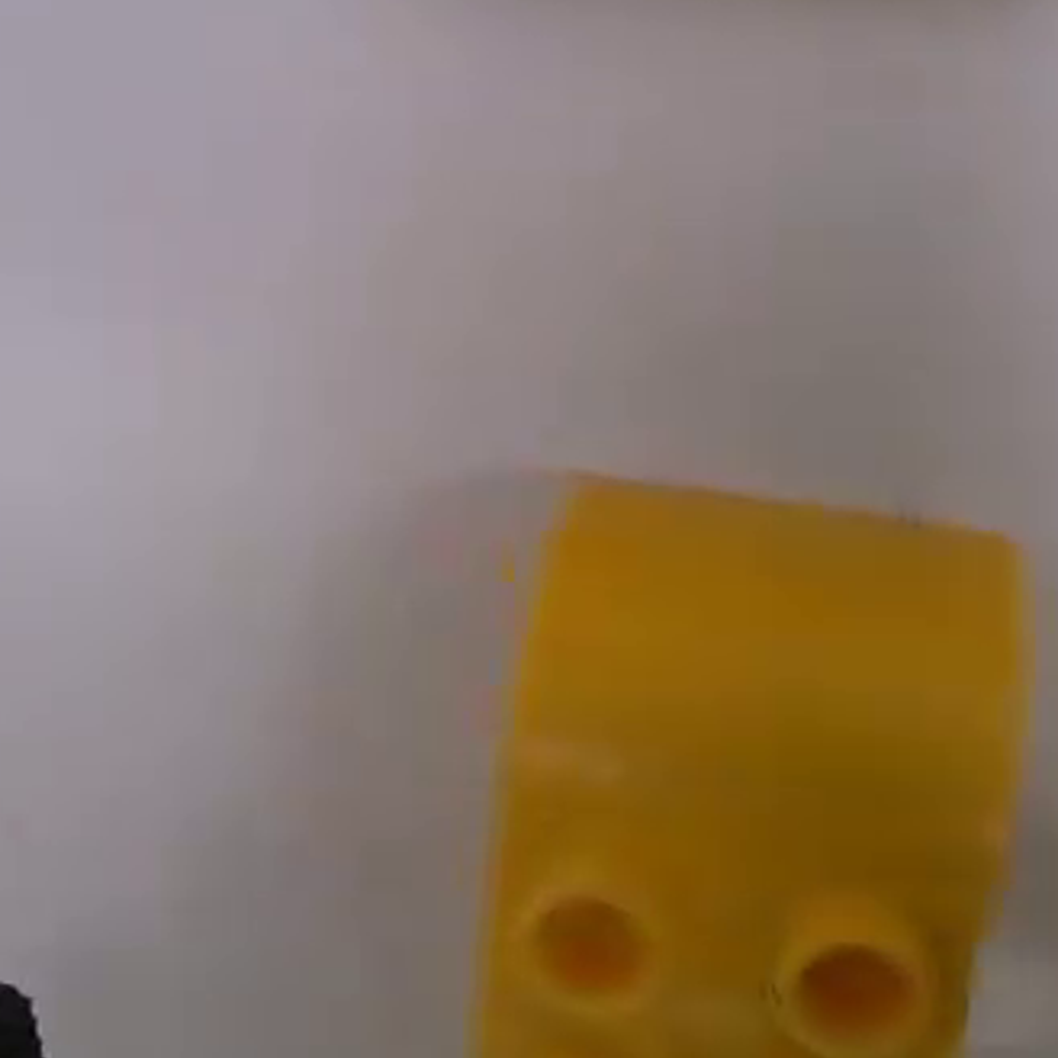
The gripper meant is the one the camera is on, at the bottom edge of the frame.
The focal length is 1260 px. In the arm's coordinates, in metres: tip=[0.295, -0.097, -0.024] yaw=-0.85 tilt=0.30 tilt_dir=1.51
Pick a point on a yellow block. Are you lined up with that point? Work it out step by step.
Yellow block: pixel (754, 889)
Going straight down, the gripper lands at: (651, 1049)
Error right in the picture ≈ 0.009 m
Error up in the picture ≈ 0.021 m
Picture right, in the arm's axes = (cos(yaw), sin(yaw)) = (cos(-0.85), sin(-0.85)) = (0.660, -0.751)
Picture up, in the arm's axes = (-sin(yaw), cos(yaw)) = (0.751, 0.660)
Move = error right * picture right + error up * picture up = 0.009 * (0.660, -0.751) + 0.021 * (0.751, 0.660) = (0.022, 0.007) m
Target = tip + move = (0.295, -0.097) + (0.022, 0.007) = (0.317, -0.090) m
Distance to move = sqrt(0.022^2 + 0.007^2) = 0.023 m
Lined up (within 0.02 m)? 0.023 >= 0.02, so no
